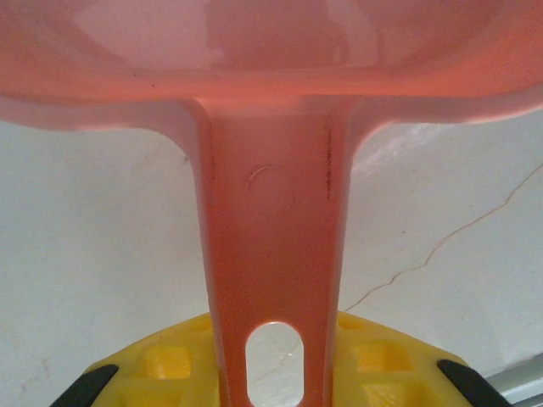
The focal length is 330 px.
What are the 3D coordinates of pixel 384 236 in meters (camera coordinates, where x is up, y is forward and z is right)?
(-0.011, 0.109, 0.037)

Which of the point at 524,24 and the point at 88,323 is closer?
the point at 524,24

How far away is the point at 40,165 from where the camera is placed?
0.313 feet

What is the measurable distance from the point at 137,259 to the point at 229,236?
6.0 cm

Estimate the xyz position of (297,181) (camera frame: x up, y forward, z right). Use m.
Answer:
(0.004, 0.062, 0.005)

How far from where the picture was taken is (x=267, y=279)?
0.07 meters

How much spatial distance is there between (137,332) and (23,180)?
66 mm

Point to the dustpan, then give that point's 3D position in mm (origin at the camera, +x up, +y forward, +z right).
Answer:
(271, 255), at (-10, 67, 0)

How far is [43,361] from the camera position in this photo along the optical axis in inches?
5.08

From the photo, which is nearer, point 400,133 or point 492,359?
point 400,133

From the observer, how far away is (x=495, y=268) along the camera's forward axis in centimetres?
11.7

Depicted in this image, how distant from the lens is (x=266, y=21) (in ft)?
0.26

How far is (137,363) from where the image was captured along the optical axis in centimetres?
6.3

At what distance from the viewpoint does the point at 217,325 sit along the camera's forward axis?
6.8cm

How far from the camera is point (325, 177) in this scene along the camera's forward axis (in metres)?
0.06

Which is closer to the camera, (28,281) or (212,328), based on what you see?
(212,328)

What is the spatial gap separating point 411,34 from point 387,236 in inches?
2.36
